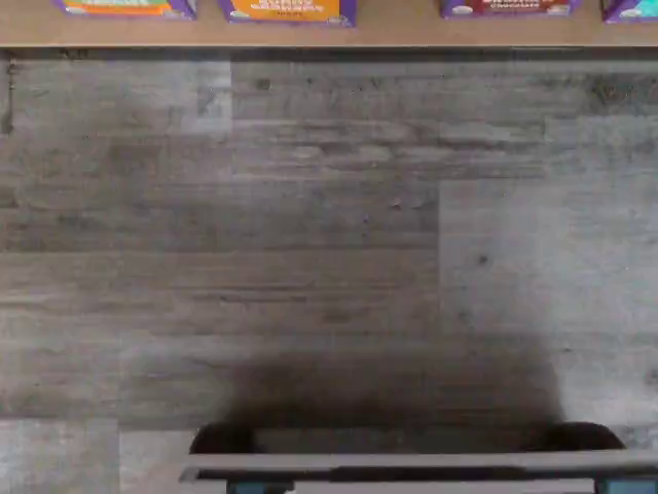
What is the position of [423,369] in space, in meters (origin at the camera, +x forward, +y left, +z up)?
(0.749, -0.103, -0.135)

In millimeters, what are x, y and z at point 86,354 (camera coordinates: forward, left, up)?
(752, 302, -116)

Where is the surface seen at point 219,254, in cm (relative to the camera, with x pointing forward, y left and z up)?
(75.0, 14.3, 0.4)

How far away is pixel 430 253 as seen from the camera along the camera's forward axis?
2.454ft

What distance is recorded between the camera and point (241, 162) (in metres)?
0.75

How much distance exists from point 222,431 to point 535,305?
391 mm

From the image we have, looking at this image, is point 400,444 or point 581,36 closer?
point 581,36

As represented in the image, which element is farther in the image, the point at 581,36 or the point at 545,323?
the point at 545,323

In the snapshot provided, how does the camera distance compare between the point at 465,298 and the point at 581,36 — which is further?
the point at 465,298

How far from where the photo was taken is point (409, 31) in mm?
677

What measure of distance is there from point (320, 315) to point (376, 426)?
150 mm

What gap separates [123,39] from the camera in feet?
2.23

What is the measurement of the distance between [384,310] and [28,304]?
1.407 feet

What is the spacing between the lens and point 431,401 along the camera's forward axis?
749mm

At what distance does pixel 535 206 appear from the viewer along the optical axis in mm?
747

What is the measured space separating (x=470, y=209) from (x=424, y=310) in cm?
13.4

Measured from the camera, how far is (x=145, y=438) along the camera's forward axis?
29.56 inches

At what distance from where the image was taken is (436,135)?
74.7cm

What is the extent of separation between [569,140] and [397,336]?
311mm

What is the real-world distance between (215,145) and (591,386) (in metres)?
0.54

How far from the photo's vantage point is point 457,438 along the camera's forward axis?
0.75m
